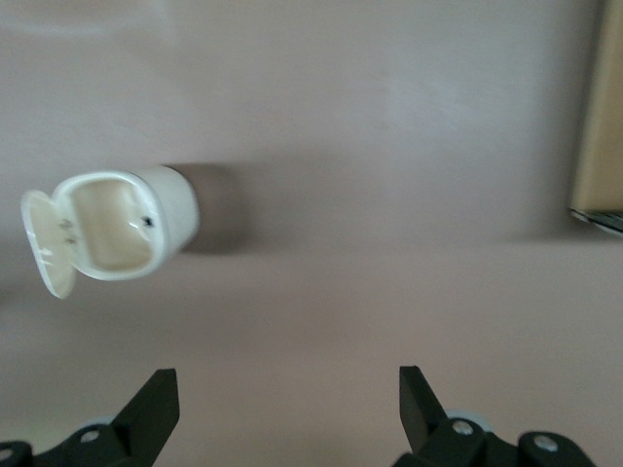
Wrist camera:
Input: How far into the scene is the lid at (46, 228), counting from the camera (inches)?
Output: 15.9
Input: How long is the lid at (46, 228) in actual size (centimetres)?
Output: 11.8
